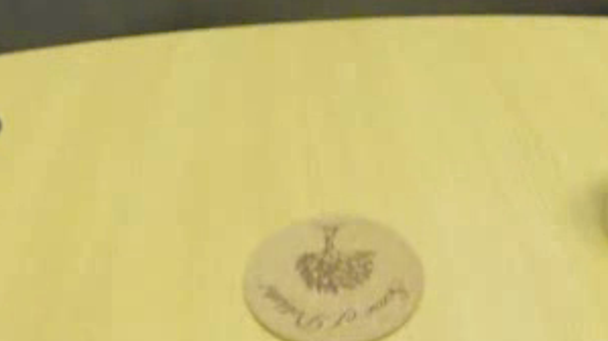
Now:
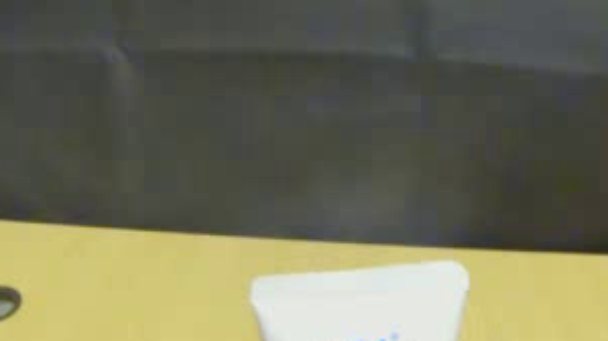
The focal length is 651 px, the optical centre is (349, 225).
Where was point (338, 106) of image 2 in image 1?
out of view
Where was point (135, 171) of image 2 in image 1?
out of view
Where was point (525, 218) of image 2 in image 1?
out of view
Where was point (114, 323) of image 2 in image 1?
[104, 127]
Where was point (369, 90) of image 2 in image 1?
out of view
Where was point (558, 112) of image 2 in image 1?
out of view
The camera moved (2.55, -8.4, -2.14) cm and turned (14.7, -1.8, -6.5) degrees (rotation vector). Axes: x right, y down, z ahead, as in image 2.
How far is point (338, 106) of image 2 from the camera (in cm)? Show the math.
In image 1: out of view, so can't triangulate
Depth ≈ 73.7 cm
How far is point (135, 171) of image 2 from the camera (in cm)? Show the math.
In image 1: out of view, so can't triangulate
Depth ≈ 79.0 cm
